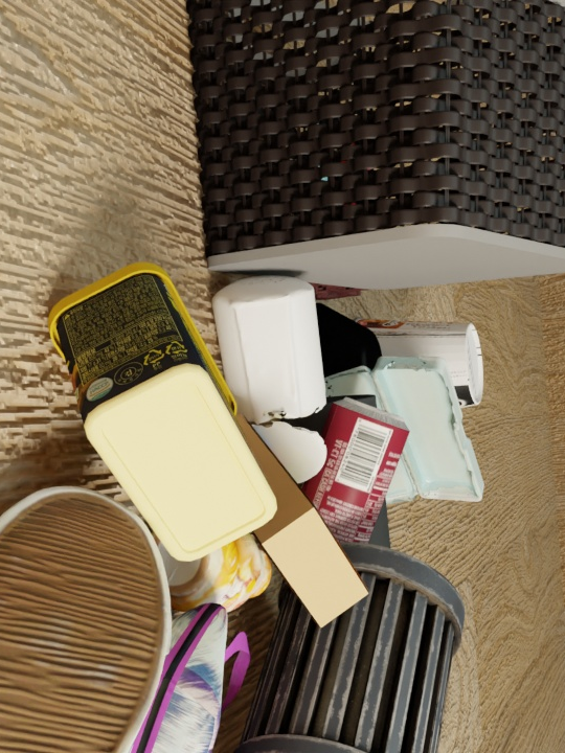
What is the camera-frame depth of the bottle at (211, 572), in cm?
62.3
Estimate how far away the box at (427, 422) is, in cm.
91.0
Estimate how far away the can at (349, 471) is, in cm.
74.1
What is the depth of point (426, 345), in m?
0.965
